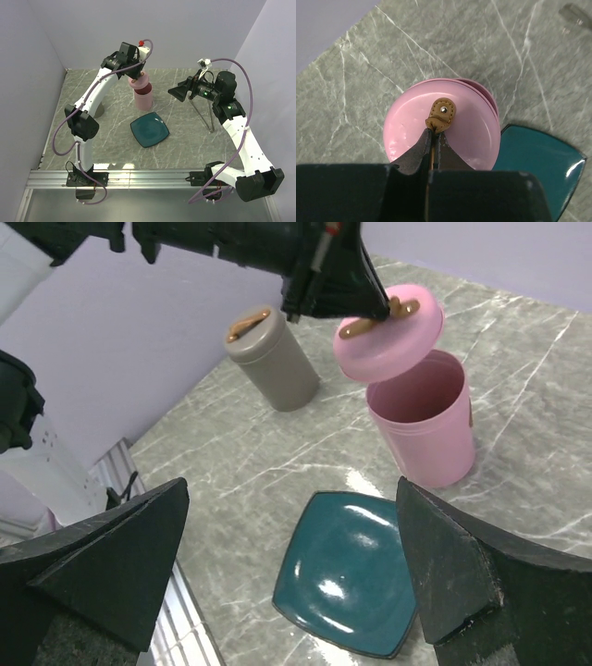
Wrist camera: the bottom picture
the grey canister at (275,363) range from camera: 57.9 centimetres
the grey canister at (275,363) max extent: 18.4 centimetres
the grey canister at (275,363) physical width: 9.9 centimetres
